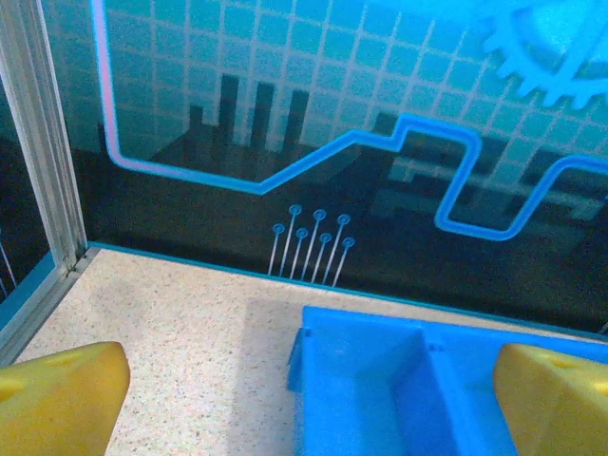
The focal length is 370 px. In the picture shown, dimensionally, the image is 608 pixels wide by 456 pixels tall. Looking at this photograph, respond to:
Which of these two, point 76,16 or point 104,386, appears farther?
point 76,16

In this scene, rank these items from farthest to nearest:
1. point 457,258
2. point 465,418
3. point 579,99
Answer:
1. point 457,258
2. point 579,99
3. point 465,418

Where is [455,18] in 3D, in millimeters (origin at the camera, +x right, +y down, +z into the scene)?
(164, -226, 396)

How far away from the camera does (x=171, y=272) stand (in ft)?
1.853

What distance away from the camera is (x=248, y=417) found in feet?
1.373

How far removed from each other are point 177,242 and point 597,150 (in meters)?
0.609

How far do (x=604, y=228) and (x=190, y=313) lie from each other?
0.614 metres

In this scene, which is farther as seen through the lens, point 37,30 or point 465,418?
point 37,30

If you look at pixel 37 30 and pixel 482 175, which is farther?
pixel 482 175

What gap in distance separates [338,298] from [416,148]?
0.266 metres

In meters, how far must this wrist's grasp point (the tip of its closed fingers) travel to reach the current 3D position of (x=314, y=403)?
0.270

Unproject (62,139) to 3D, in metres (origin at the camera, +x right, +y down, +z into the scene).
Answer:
(-0.322, -0.117, 0.487)

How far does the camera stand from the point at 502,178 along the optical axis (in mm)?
502

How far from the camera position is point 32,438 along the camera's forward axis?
0.209 ft

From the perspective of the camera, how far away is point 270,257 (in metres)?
0.603

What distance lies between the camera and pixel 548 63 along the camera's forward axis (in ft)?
1.368

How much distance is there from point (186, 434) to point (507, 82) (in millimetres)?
538

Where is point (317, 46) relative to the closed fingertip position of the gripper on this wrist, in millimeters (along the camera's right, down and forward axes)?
(14, -240, 325)

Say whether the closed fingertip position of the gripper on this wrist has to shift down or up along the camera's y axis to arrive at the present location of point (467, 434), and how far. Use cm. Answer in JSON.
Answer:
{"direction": "down", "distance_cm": 15.7}

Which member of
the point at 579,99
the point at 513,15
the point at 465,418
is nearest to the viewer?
the point at 465,418

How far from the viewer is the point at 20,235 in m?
0.489

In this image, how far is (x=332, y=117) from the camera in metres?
0.466

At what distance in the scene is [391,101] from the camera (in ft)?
1.478

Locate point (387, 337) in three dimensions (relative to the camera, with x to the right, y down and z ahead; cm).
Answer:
(9.7, 12.9, 43.1)

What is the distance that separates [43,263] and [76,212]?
0.286ft

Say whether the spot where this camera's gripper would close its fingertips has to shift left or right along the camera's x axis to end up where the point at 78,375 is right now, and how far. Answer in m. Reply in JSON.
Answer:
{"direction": "left", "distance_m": 0.048}

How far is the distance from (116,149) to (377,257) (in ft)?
1.368
